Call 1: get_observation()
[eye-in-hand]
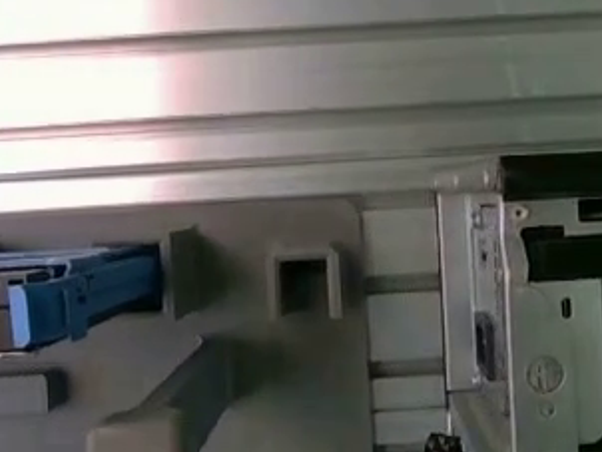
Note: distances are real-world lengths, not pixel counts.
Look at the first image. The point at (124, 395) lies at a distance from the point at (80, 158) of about 11.2 cm.
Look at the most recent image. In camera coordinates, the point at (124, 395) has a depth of 37.4 cm.
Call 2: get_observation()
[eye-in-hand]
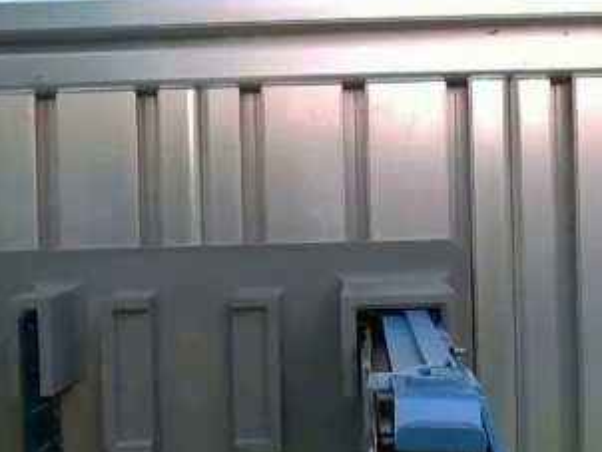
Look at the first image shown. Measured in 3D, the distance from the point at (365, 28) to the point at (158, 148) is 11.3 cm.
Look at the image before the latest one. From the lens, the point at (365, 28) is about 36.7 cm away.
